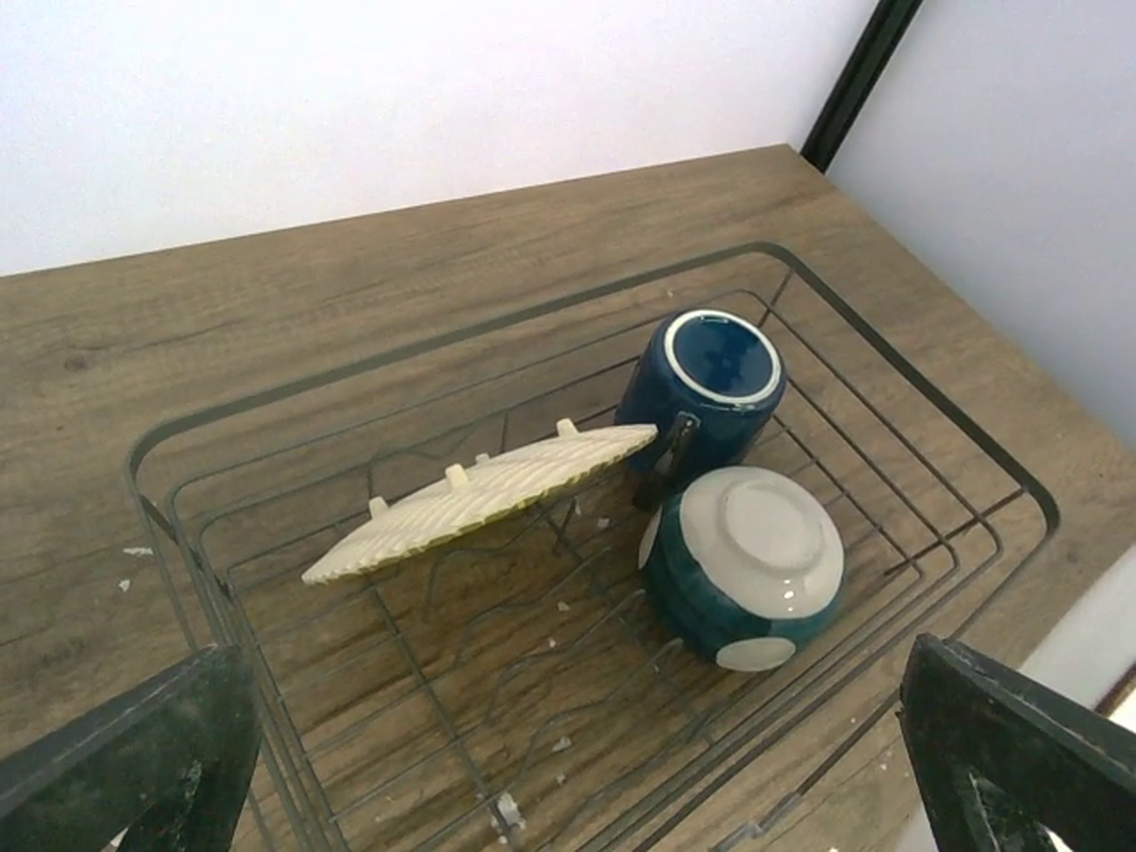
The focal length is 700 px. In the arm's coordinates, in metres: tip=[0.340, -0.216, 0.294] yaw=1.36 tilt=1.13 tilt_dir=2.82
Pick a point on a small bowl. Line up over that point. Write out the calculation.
Small bowl: at (742, 551)
Going straight down, the gripper lands: below the image
Offset right in the image: about 0.129 m
Offset up in the image: about 0.143 m
Image right, in the arm's axes = (cos(yaw), sin(yaw)) = (cos(1.36), sin(1.36)) = (0.209, 0.978)
Image up, in the arm's axes = (-sin(yaw), cos(yaw)) = (-0.978, 0.209)
Move = offset right * image right + offset up * image up = 0.129 * (0.209, 0.978) + 0.143 * (-0.978, 0.209) = (-0.113, 0.156) m
New position = tip + move = (0.340, -0.216) + (-0.113, 0.156) = (0.227, -0.060) m
Distance to move = sqrt((-0.113)^2 + 0.156^2) = 0.193 m
Already lined up (within 0.02 m)? 0.193 >= 0.02, so no
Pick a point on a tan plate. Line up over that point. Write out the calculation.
Tan plate: at (474, 496)
Going straight down, the gripper lands: below the image
Offset right in the image: about -0.010 m
Offset up in the image: about 0.120 m
Image right, in the arm's axes = (cos(yaw), sin(yaw)) = (cos(1.36), sin(1.36)) = (0.209, 0.978)
Image up, in the arm's axes = (-sin(yaw), cos(yaw)) = (-0.978, 0.209)
Move = offset right * image right + offset up * image up = -0.010 * (0.209, 0.978) + 0.120 * (-0.978, 0.209) = (-0.119, 0.015) m
New position = tip + move = (0.340, -0.216) + (-0.119, 0.015) = (0.221, -0.201) m
Distance to move = sqrt((-0.119)^2 + 0.015^2) = 0.120 m
Already lined up (within 0.02 m)? 0.120 >= 0.02, so no
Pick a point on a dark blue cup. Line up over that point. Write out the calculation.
Dark blue cup: at (707, 382)
Going straight down, the gripper lands: below the image
Offset right in the image: about 0.113 m
Offset up in the image: about 0.235 m
Image right, in the arm's axes = (cos(yaw), sin(yaw)) = (cos(1.36), sin(1.36)) = (0.209, 0.978)
Image up, in the arm's axes = (-sin(yaw), cos(yaw)) = (-0.978, 0.209)
Move = offset right * image right + offset up * image up = 0.113 * (0.209, 0.978) + 0.235 * (-0.978, 0.209) = (-0.206, 0.160) m
New position = tip + move = (0.340, -0.216) + (-0.206, 0.160) = (0.134, -0.056) m
Distance to move = sqrt((-0.206)^2 + 0.160^2) = 0.261 m
Already lined up (within 0.02 m)? 0.261 >= 0.02, so no
